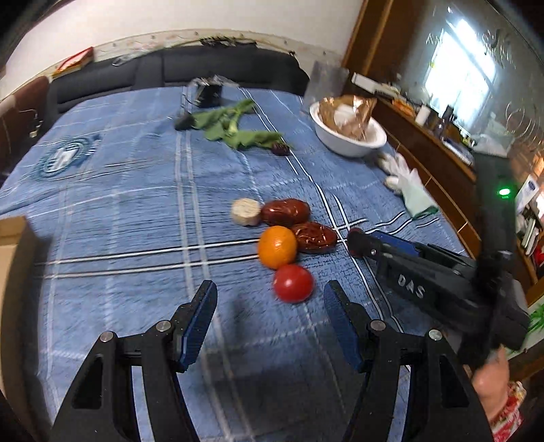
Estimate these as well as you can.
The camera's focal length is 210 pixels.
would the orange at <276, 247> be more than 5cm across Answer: No
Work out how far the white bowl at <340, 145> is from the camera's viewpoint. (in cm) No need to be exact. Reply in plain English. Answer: The white bowl at <340, 145> sits 31cm from the camera.
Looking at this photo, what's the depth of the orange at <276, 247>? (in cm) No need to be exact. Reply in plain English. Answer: As far as I can tell, the orange at <276, 247> is 16cm from the camera.
